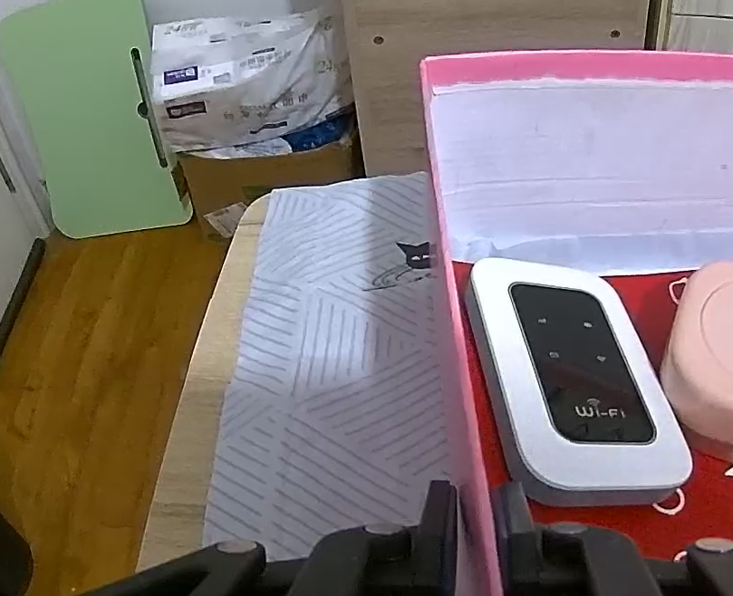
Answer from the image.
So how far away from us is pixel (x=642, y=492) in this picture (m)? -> 0.18 meters.
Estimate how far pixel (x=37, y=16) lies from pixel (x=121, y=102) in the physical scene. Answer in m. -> 0.29 meters.
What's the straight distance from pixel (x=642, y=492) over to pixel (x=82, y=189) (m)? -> 1.56 meters.
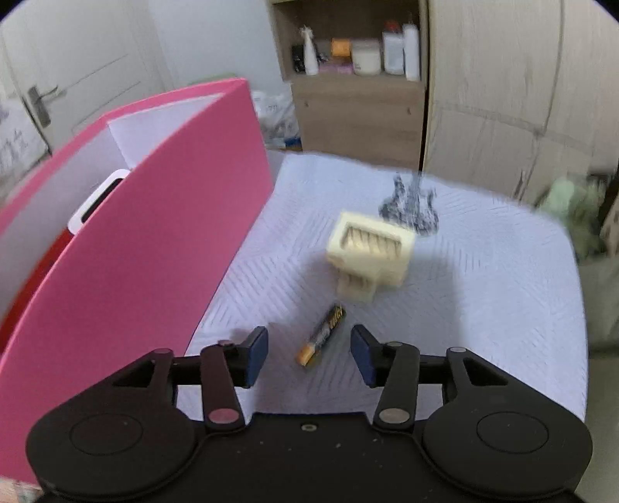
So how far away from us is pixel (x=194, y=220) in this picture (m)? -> 0.16 meters.
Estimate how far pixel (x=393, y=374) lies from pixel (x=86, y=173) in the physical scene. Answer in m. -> 0.35 meters.
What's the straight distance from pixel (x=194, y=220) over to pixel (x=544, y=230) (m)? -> 0.29 meters.
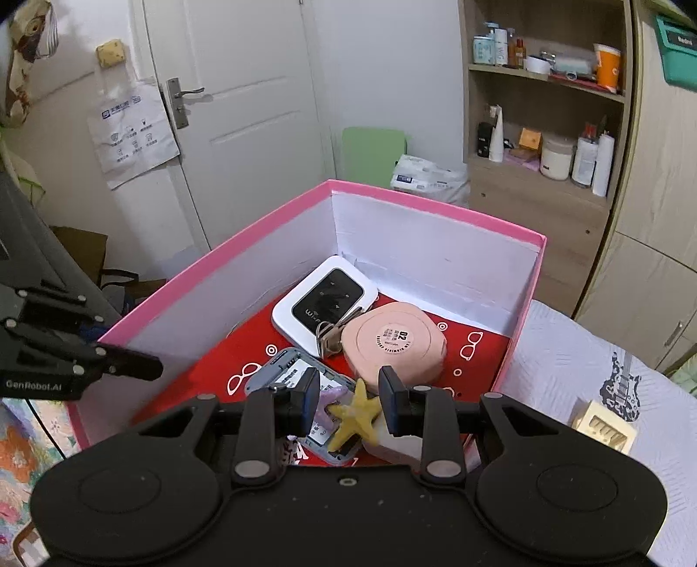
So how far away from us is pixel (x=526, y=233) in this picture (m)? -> 0.21 meters.
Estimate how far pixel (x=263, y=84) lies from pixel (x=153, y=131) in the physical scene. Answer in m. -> 0.53 meters.
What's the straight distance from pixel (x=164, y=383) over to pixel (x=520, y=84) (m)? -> 1.26 meters.
